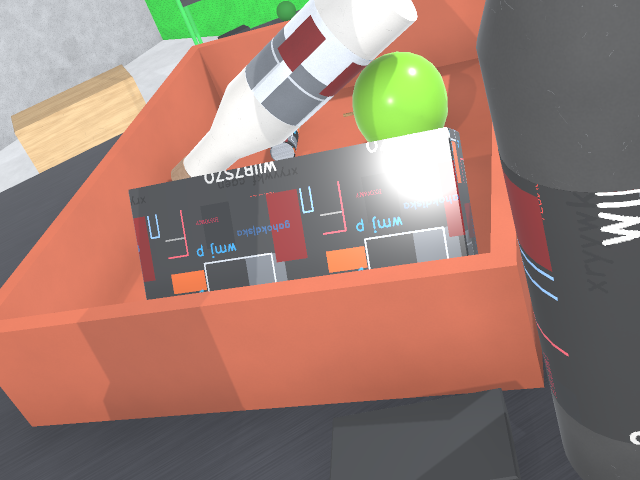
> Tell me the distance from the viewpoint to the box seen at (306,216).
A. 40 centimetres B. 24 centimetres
A.
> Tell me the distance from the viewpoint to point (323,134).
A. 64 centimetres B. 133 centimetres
A.
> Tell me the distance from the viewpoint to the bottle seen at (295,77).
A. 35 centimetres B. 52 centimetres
B.
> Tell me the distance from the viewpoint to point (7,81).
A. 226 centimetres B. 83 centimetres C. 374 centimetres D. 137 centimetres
C.
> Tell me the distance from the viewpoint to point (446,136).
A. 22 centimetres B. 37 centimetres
B.
